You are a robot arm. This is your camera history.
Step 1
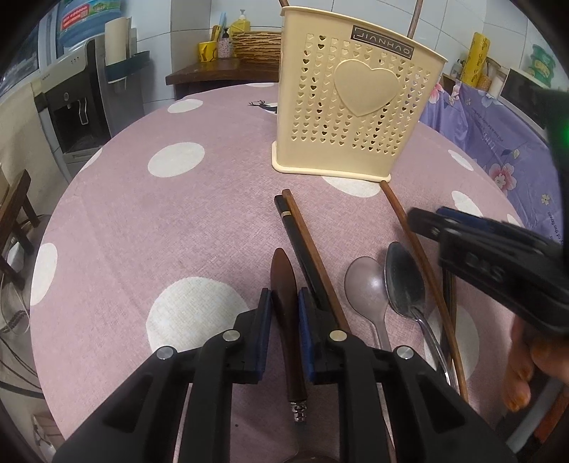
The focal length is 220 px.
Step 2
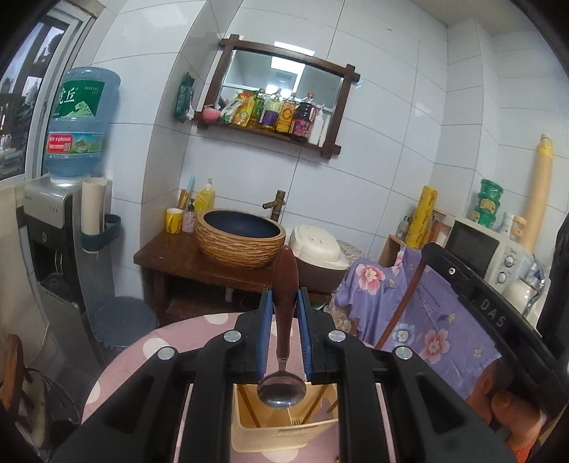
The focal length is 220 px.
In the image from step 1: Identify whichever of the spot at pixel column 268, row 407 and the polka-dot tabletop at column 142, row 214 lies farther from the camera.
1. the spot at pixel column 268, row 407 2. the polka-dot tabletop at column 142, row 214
2.

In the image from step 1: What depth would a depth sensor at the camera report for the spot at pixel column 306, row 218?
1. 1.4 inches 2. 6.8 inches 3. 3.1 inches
2.

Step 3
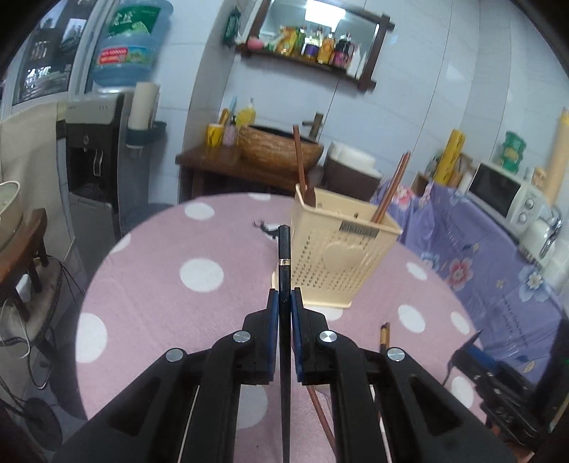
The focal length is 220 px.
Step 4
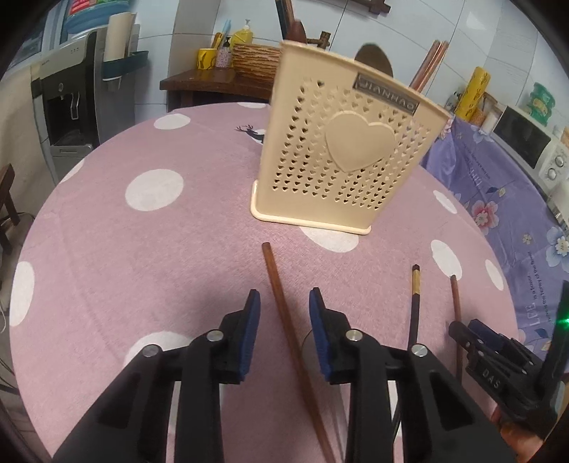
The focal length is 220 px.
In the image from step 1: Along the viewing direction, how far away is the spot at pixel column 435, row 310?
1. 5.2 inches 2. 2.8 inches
1.

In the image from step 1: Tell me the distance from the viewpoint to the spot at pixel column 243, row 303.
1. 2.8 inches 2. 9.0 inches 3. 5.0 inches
3.

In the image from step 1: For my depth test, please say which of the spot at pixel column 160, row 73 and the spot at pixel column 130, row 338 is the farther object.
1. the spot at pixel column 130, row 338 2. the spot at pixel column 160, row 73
2.

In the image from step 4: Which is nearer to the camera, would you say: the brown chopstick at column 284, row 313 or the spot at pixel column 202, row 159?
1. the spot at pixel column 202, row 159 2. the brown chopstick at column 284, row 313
2.

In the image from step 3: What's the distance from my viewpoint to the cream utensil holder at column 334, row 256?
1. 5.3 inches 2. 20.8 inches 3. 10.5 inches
3.

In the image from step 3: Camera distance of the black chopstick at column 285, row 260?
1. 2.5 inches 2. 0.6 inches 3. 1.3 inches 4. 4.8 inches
4.

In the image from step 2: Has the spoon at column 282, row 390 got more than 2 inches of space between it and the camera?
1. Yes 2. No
1.

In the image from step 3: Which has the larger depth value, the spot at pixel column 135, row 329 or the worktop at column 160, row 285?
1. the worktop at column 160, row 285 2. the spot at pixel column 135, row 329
1.

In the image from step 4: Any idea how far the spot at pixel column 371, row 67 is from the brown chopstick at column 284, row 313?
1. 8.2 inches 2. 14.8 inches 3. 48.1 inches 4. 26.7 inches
1.

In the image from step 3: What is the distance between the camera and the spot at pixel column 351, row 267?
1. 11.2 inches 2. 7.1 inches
1.

